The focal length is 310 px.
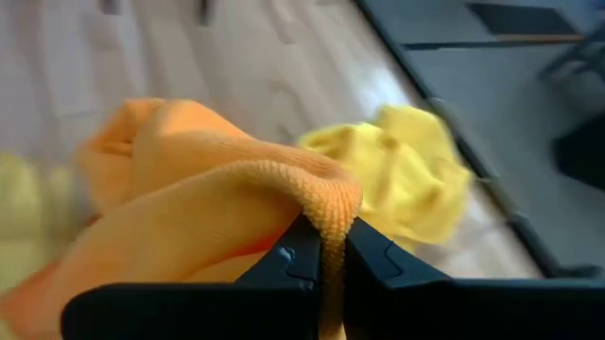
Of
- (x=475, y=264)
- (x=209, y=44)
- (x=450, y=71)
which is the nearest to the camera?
(x=475, y=264)

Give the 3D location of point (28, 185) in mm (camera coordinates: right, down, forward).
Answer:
(-250, 16, 281)

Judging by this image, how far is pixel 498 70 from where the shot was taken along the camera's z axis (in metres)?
2.288

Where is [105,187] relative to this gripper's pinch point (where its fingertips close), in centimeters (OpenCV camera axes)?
(-17.4, -0.2, 14.8)

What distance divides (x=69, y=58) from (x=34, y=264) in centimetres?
27.7

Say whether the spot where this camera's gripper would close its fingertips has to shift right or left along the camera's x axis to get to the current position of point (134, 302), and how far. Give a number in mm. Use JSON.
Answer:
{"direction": "left", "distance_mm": 29}

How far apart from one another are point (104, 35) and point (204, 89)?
15.6cm

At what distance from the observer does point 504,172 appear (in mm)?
1774

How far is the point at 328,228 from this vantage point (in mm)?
84

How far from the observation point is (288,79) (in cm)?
47.7

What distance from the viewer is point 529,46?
260.1 cm

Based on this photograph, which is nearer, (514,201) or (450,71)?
(514,201)

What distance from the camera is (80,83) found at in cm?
37.4

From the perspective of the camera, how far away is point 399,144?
344 millimetres

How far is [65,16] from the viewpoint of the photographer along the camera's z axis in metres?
0.416

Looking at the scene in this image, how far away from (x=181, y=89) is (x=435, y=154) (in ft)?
1.091

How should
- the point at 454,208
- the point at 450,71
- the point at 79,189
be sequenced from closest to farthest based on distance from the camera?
the point at 79,189 → the point at 454,208 → the point at 450,71

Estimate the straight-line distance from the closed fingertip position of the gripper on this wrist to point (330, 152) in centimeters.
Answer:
20.0

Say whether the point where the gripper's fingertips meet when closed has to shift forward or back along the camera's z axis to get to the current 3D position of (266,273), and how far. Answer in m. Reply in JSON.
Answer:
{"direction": "back", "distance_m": 0.049}

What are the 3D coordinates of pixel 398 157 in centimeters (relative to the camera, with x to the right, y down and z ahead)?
(10.5, -1.2, 33.1)

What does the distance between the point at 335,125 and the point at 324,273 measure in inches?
15.44

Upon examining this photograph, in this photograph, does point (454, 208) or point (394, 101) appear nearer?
point (454, 208)

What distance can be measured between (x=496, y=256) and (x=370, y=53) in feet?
1.287

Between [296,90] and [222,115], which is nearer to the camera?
[222,115]

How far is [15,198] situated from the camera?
27.2 centimetres

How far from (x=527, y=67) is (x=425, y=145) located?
276.3 cm

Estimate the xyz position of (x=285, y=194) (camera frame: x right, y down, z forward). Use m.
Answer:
(-0.005, 0.008, 0.097)
